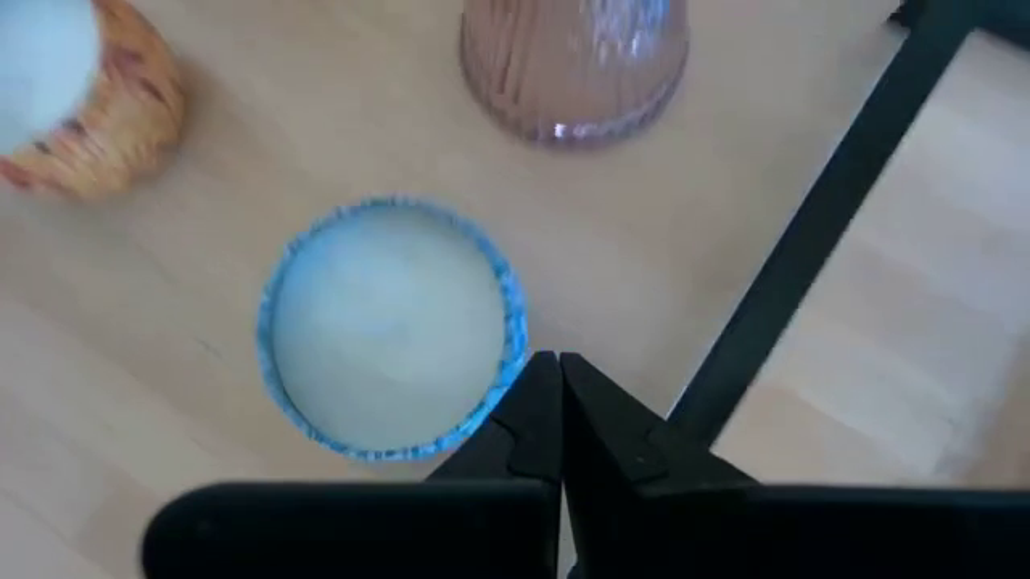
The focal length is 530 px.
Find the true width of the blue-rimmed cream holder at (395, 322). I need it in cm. approximately 6.0 centimetres
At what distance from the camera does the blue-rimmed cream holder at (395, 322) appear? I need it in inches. approximately 4.9 inches
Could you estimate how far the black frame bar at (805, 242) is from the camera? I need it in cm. approximately 12.0 centimetres
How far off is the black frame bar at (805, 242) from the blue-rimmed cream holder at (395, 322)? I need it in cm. approximately 9.8 centimetres
